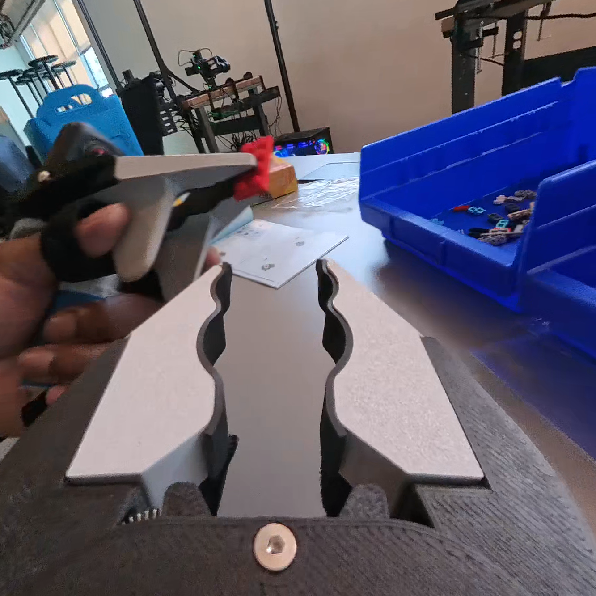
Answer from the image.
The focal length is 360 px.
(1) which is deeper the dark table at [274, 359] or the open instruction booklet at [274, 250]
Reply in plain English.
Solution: I'd go with the open instruction booklet.
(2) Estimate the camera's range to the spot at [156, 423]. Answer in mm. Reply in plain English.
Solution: About 70 mm.
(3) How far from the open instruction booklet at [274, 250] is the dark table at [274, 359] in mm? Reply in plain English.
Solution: I'd say 207 mm.
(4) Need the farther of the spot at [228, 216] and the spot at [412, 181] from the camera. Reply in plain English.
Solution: The farther one is the spot at [412, 181].
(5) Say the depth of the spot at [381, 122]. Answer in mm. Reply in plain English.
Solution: The spot at [381, 122] sits about 2924 mm away.
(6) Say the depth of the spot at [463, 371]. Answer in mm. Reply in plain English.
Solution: Looks like 89 mm.
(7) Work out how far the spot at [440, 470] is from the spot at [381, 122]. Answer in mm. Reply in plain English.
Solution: Approximately 3254 mm.
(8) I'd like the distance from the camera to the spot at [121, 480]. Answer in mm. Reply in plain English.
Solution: Its depth is about 60 mm.
